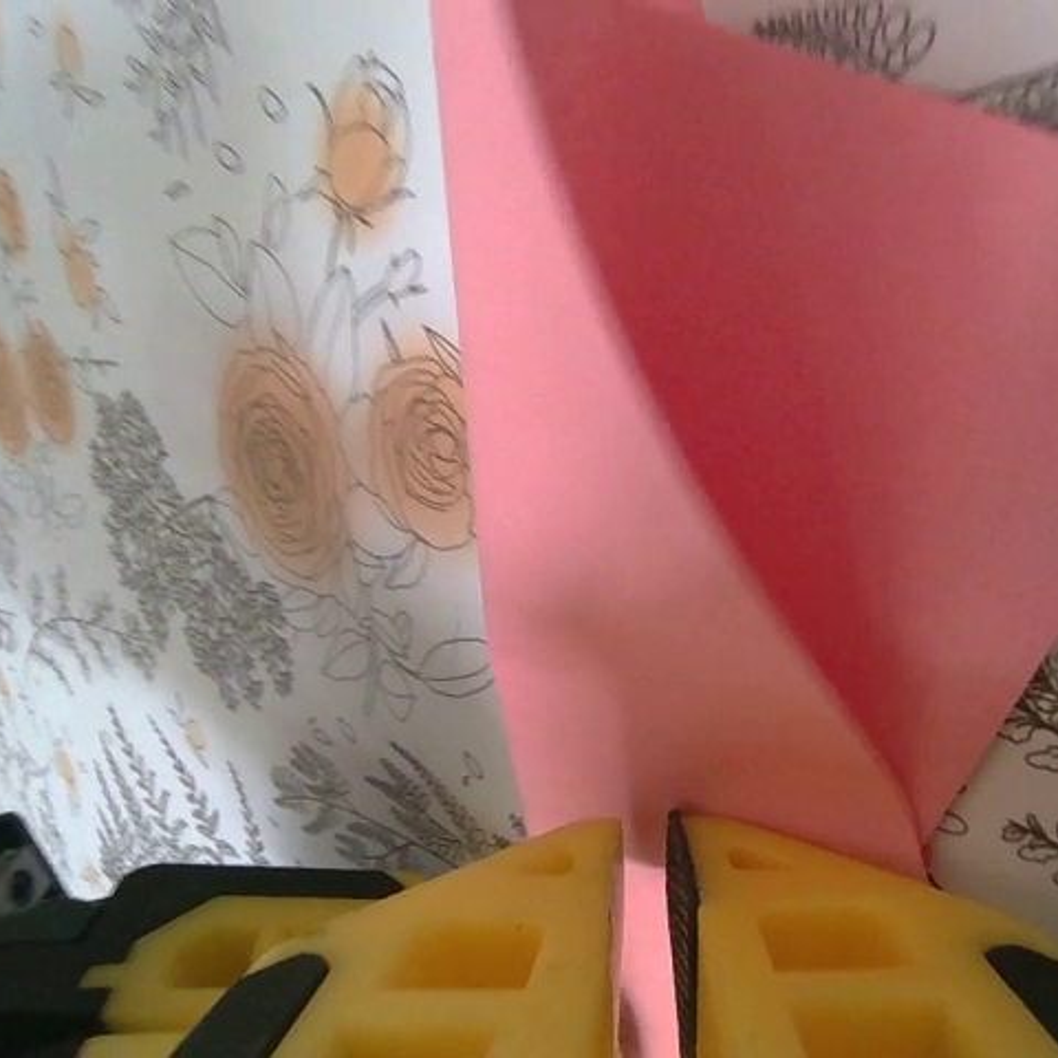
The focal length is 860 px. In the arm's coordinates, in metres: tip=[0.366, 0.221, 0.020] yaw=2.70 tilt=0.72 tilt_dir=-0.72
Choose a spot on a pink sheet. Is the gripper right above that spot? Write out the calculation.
Pink sheet: pixel (812, 375)
Going straight down, the gripper lands at: (677, 837)
Gap right in the picture ≈ 0.015 m
Gap up in the picture ≈ 0.051 m
Picture right, in the arm's axes = (cos(yaw), sin(yaw)) = (cos(2.70), sin(2.70)) = (-0.904, 0.427)
Picture up, in the arm's axes = (-sin(yaw), cos(yaw)) = (-0.427, -0.904)
Move = gap right * picture right + gap up * picture up = 0.015 * (-0.904, 0.427) + 0.051 * (-0.427, -0.904) = (-0.035, -0.040) m
Target = tip + move = (0.366, 0.221) + (-0.035, -0.040) = (0.331, 0.181) m
Distance to move = sqrt((-0.035)^2 + (-0.040)^2) = 0.053 m
Lined up (within 0.02 m)? 0.053 >= 0.02, so no
